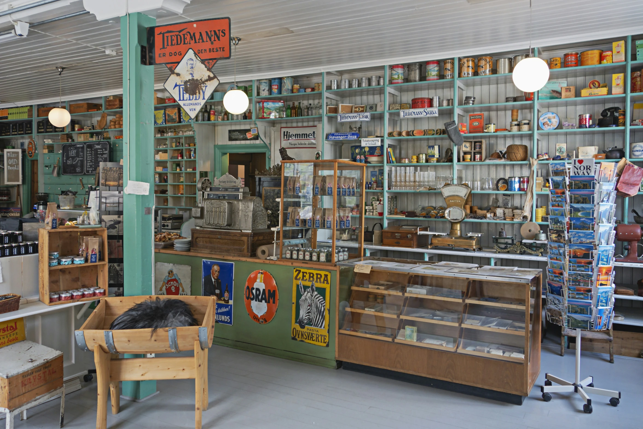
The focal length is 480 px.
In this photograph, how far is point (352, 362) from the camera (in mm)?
4324

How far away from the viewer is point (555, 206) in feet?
13.0

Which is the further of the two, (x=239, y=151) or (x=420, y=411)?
(x=239, y=151)

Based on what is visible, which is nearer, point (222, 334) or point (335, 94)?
point (222, 334)

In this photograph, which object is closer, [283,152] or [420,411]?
[420,411]

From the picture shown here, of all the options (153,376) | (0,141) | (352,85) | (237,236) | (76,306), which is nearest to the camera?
(153,376)

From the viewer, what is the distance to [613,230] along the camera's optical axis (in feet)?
12.6

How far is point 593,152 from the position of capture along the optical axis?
5578 mm

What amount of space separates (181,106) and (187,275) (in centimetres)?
244

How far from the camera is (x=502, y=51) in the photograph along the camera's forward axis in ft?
19.1

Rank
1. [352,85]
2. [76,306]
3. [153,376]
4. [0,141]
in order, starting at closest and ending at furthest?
[153,376] < [76,306] < [352,85] < [0,141]

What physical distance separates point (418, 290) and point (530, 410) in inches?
47.5

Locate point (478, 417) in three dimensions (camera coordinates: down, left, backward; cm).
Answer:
(147, -113, -344)

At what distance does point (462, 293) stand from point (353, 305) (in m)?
1.00

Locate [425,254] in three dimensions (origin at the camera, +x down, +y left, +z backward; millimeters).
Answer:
(522, -1343, -6168)

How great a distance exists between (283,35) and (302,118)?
6.92 feet

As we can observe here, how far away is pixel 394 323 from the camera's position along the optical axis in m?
4.12

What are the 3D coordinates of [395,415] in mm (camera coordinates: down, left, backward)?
(1467, -537, -3465)

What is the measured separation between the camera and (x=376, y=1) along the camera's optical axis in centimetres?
448

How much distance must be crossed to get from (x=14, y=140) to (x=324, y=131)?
8.01m

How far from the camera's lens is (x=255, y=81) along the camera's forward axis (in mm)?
7492

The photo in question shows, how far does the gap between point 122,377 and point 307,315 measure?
1752 millimetres

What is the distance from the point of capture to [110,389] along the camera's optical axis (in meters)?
3.55
